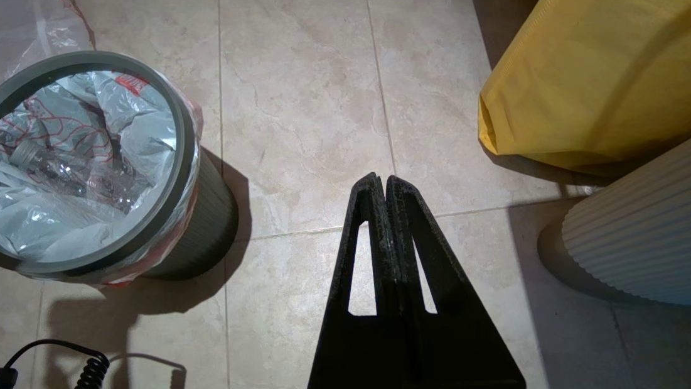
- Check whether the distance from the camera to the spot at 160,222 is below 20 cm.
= Nope
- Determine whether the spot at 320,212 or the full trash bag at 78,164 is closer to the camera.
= full trash bag at 78,164
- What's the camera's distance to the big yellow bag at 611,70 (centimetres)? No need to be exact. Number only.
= 47
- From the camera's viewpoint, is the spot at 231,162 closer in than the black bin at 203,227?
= Nope
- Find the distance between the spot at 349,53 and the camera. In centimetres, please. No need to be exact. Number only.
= 80
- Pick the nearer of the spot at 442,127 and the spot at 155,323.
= spot at 155,323
